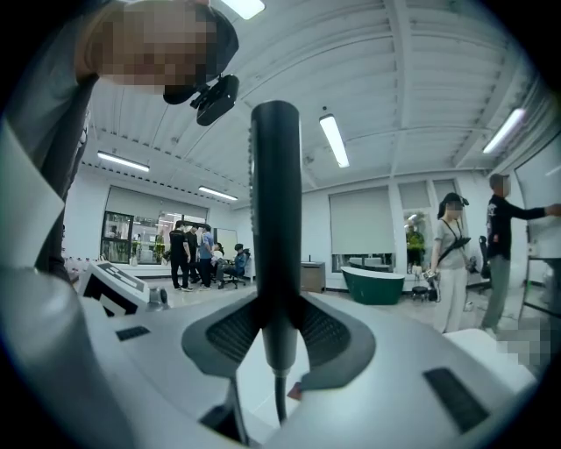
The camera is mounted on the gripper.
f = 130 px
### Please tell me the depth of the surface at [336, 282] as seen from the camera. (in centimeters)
291.7 cm

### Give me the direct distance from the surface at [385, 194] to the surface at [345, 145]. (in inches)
64.6 in

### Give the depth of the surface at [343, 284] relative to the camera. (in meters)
2.829 m

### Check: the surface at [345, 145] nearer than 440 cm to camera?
yes

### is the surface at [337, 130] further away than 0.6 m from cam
yes

